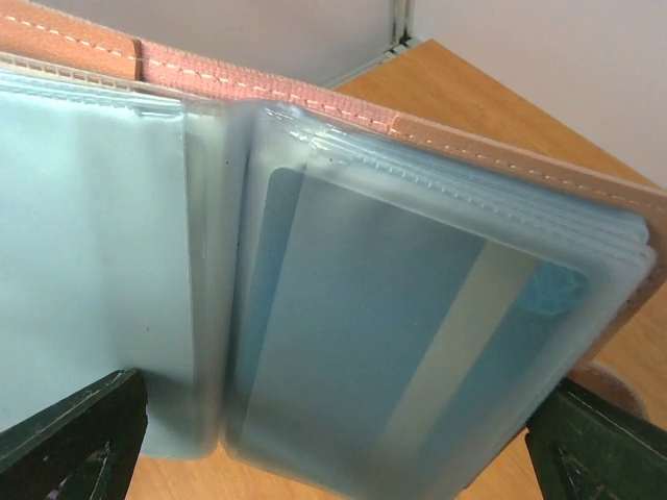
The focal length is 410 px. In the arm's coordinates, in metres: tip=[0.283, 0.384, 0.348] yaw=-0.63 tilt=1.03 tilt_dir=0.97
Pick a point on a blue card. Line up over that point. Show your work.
Blue card: pixel (417, 344)
Going straight down, the gripper lands at: (333, 392)
Error right in the image ≈ 0.018 m
Error up in the image ≈ 0.003 m
Image right, in the arm's axes = (cos(yaw), sin(yaw)) = (cos(-0.63), sin(-0.63)) = (0.808, -0.589)
Image up, in the arm's axes = (-sin(yaw), cos(yaw)) = (0.589, 0.808)
Move = error right × image right + error up × image up = 0.018 × (0.808, -0.589) + 0.003 × (0.589, 0.808) = (0.016, -0.008) m
Goal = tip + move = (0.283, 0.384) + (0.016, -0.008) = (0.299, 0.376) m
Distance to move = √(0.016² + (-0.008)²) = 0.018 m
Already lined up (within 0.02 m)? 0.018 < 0.02, so yes
